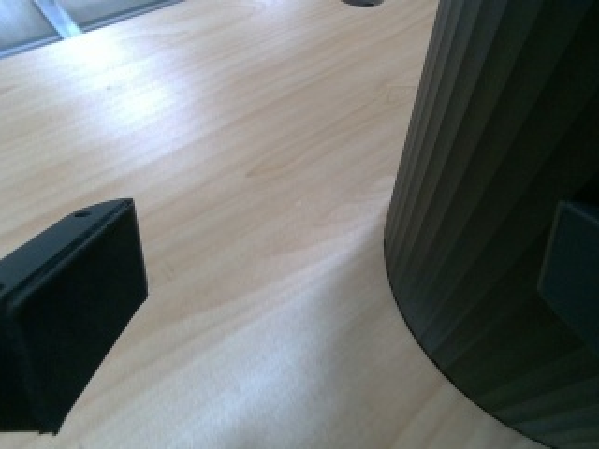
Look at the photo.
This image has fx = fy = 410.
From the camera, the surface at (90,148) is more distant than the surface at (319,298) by 5.7 centimetres.
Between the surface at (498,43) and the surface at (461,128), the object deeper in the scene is the surface at (461,128).
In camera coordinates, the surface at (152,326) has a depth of 19.9 centimetres.
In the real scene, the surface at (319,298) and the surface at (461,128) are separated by 12.4 centimetres, point to point.
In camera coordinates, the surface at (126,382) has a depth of 18.4 centimetres.
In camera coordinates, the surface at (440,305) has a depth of 16.6 centimetres.
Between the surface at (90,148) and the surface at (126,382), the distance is 15.6 centimetres.
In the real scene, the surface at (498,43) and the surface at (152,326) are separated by 18.3 centimetres, point to point.
